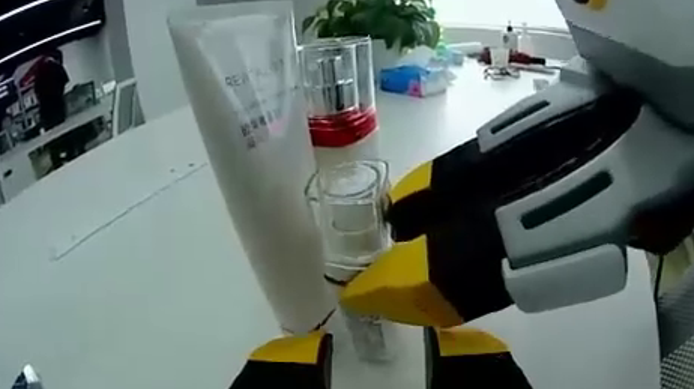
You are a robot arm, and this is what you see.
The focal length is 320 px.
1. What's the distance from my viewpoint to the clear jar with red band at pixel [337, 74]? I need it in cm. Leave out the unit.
14.6
